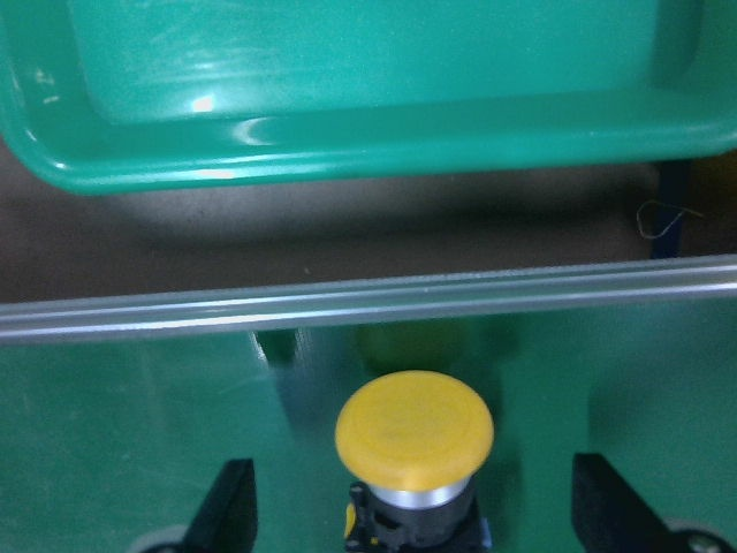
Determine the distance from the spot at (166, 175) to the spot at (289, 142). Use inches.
1.6 inches.
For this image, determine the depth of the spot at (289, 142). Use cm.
17.4 centimetres.
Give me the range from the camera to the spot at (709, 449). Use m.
0.158 metres.
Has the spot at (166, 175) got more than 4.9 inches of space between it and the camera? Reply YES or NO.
YES.
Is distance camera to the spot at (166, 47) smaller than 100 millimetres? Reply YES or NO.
NO.
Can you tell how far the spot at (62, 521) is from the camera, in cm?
17.6 centimetres.
